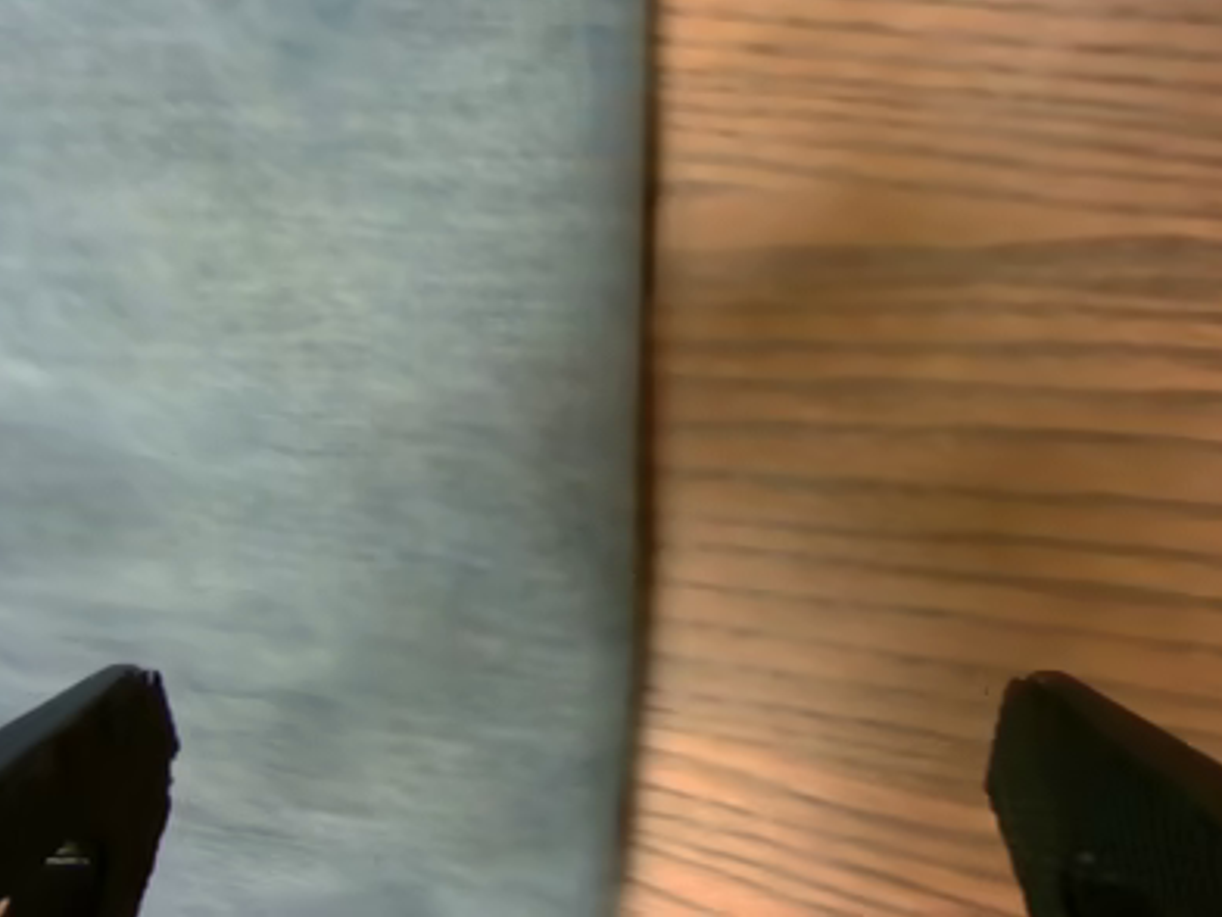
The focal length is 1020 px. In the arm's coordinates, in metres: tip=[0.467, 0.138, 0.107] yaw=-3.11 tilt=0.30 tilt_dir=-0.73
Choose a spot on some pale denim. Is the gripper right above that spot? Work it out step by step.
Pale denim: at (123, 169)
Going straight down, the gripper lands at: (708, 406)
Error right in the picture ≈ -0.117 m
Error up in the picture ≈ 0.047 m
Picture right, in the arm's axes = (cos(yaw), sin(yaw)) = (cos(-3.11), sin(-3.11)) = (-1.000, -0.032)
Picture up, in the arm's axes = (-sin(yaw), cos(yaw)) = (0.032, -1.000)
Move = error right × picture right + error up × picture up = -0.117 × (-1.000, -0.032) + 0.047 × (0.032, -1.000) = (0.119, -0.043) m
Goal = tip + move = (0.467, 0.138) + (0.119, -0.043) = (0.586, 0.095) m
Distance to move = √(0.119² + (-0.043)²) = 0.127 m
Lined up (within 0.02 m)? 0.127 ≥ 0.02, so no
